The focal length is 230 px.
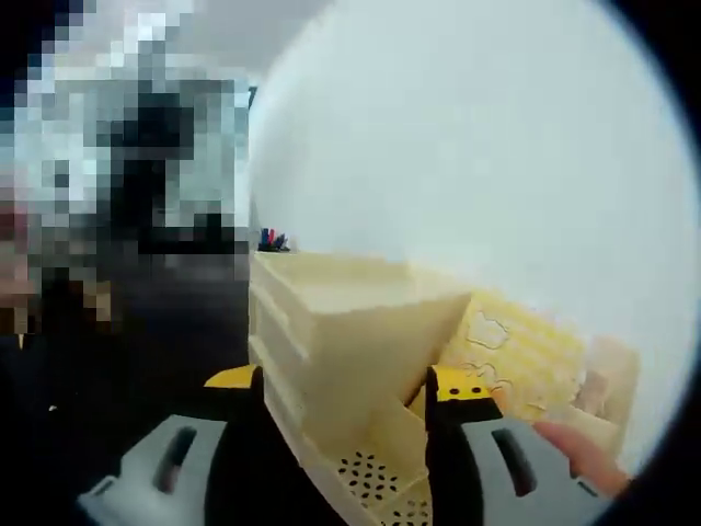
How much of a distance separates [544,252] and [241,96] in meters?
2.83

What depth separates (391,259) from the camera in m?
0.34

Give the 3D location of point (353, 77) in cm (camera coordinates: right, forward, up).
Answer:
(1.1, 44.1, 46.3)

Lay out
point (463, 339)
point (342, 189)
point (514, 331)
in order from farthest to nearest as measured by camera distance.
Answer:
point (342, 189) → point (463, 339) → point (514, 331)

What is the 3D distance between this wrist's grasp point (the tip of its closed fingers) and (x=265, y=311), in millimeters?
88

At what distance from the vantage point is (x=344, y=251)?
44.1 centimetres

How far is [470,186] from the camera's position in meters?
0.24

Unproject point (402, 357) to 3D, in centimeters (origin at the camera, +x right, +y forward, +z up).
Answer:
(3.9, 15.6, -6.9)

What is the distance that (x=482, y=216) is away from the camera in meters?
0.23

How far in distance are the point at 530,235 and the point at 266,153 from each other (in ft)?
3.59

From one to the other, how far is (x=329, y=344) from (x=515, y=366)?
138mm

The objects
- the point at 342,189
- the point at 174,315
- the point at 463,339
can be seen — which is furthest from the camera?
the point at 342,189

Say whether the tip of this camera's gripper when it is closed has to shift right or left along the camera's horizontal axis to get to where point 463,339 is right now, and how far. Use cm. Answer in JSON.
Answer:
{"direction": "right", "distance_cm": 8.6}

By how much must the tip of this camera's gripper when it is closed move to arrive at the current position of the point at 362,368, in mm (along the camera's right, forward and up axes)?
(-3, 5, -10)

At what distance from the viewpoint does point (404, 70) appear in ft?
1.01

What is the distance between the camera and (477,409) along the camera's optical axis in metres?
0.06

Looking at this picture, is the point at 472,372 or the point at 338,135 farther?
the point at 338,135

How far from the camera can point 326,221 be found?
498 mm

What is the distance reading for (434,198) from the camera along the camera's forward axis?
0.28 meters

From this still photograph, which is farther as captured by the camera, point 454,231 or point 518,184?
point 454,231

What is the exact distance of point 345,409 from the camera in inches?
5.38

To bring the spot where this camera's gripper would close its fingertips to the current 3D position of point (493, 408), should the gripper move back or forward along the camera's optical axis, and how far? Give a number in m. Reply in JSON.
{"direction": "back", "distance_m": 0.066}

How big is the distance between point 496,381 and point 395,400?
80mm

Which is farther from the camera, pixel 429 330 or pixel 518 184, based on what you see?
pixel 518 184

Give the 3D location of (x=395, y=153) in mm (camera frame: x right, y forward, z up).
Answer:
(75, 336, 175)

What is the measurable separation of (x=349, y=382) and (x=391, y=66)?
20.50 inches

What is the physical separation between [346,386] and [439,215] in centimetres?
23.2
